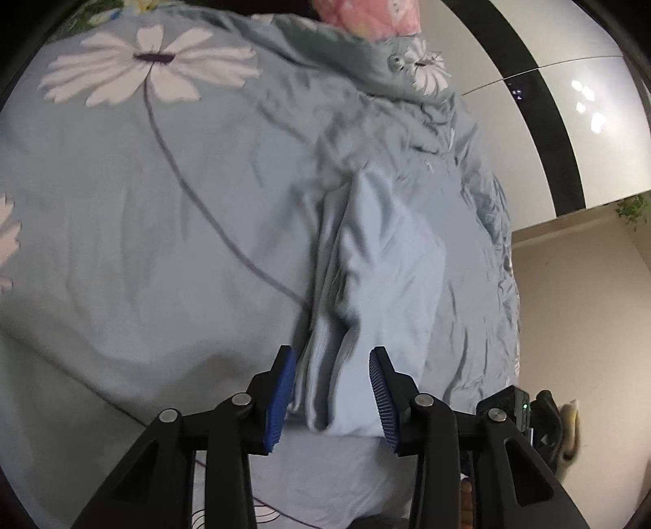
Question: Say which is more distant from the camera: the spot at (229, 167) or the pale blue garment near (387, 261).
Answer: The pale blue garment near (387, 261)

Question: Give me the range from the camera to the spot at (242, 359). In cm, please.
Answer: Around 14.6 cm

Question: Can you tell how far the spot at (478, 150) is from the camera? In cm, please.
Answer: Around 62.4 cm

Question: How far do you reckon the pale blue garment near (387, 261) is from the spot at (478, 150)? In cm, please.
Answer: Around 72.1 cm

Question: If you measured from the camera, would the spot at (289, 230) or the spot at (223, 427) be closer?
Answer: The spot at (223, 427)

